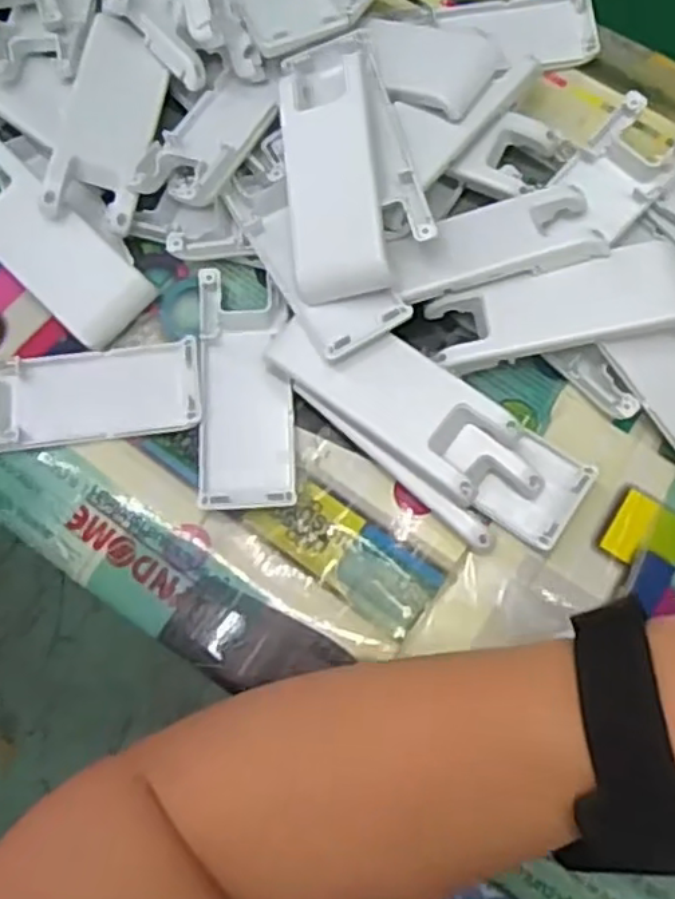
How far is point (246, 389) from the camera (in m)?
0.35
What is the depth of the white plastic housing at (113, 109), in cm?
37.4
